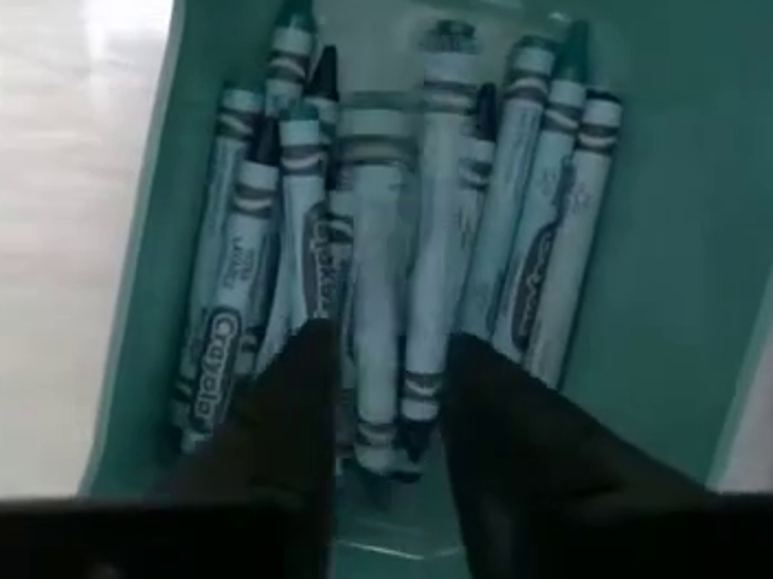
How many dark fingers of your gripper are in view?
Two

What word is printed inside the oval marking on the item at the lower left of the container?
Crayola

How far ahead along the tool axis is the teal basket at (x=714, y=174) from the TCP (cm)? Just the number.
2.9

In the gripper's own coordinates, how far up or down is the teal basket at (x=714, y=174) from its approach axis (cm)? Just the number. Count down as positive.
-2.2

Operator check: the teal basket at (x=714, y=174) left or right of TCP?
right

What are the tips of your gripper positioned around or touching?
Crayons

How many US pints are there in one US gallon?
Eight pints

